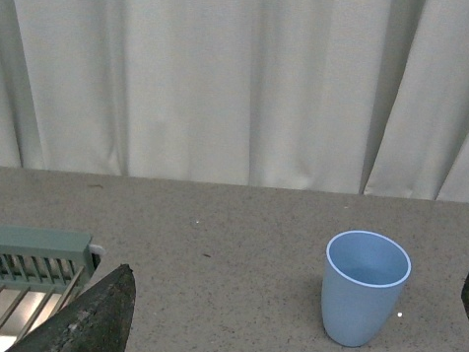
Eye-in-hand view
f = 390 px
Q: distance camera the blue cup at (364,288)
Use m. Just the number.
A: 0.341
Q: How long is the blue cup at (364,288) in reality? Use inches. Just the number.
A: 4.7
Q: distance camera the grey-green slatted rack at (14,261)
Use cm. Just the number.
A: 50.9
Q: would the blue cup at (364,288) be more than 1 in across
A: yes
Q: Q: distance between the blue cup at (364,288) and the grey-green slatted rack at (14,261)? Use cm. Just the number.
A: 44.4
